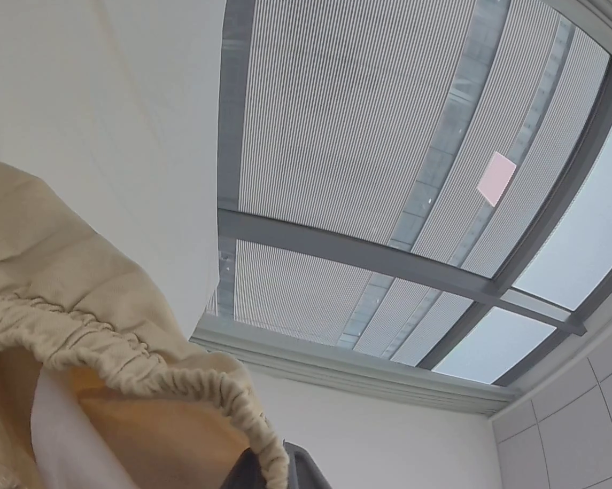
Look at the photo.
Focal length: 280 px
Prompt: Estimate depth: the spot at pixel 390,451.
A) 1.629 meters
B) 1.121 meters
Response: A) 1.629 meters

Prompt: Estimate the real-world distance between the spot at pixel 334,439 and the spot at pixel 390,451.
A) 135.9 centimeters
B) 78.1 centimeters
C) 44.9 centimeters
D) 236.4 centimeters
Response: C) 44.9 centimeters

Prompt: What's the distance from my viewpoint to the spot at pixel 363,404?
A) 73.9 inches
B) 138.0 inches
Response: A) 73.9 inches

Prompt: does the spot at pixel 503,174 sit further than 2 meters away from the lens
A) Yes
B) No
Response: B) No

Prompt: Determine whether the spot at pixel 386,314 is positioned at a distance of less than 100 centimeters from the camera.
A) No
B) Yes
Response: A) No

